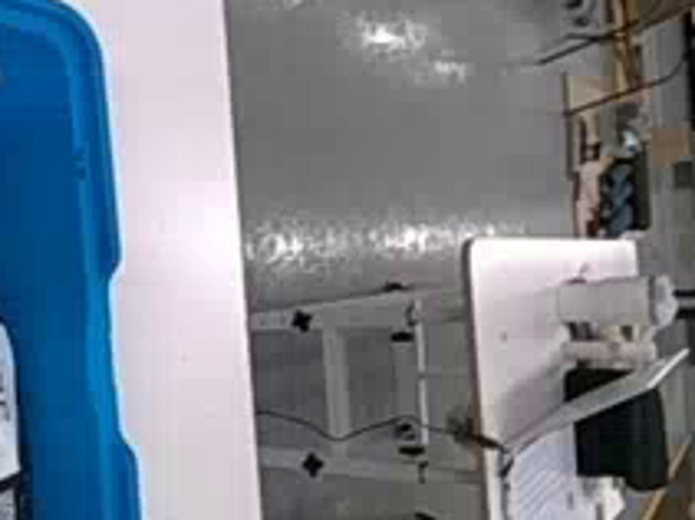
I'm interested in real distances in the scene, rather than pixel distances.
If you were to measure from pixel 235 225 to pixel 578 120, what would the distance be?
4.340 meters

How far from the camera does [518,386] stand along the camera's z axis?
121.4 centimetres

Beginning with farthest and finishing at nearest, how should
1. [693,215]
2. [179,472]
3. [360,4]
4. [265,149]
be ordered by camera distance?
[693,215]
[360,4]
[265,149]
[179,472]

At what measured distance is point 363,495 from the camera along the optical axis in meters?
2.183

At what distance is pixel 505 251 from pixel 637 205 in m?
4.232

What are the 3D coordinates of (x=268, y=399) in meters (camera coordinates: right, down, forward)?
(-0.204, 0.354, 1.796)

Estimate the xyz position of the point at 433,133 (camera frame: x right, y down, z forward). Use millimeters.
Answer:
(319, -491, 2826)

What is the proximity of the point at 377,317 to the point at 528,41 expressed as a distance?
9.952 feet

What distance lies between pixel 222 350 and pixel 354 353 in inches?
65.23

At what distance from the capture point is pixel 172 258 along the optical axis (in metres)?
0.457

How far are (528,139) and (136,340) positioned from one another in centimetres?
364.6

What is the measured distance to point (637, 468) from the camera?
1.363 metres

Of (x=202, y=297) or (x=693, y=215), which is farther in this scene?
(x=693, y=215)

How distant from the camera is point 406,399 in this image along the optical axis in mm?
2414

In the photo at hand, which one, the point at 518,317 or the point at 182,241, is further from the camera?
the point at 518,317

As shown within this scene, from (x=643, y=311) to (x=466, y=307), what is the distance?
43.8 centimetres

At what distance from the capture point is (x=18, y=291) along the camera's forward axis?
12.69 inches

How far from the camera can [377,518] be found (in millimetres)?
2236

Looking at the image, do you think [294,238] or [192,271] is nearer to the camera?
[192,271]

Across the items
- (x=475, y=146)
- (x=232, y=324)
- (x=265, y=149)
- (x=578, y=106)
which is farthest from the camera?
(x=578, y=106)

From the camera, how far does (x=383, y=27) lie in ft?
8.230

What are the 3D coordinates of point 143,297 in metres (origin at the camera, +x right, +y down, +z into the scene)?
(-0.127, 0.024, 0.431)

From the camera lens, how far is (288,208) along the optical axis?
195.3 cm
